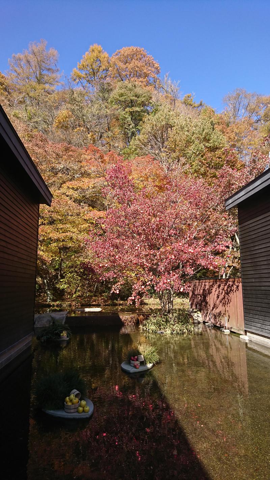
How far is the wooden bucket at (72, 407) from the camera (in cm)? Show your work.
Endpoints: (64, 406), (79, 406)
Actual size ≈ 19.7 cm
Apparent size = 79 − 64 = 15 px
Focal length ≈ 280 px
Distance = focal length × actual size ÷ apparent size = 280 × 19.7 ÷ 15 = 367.7 cm
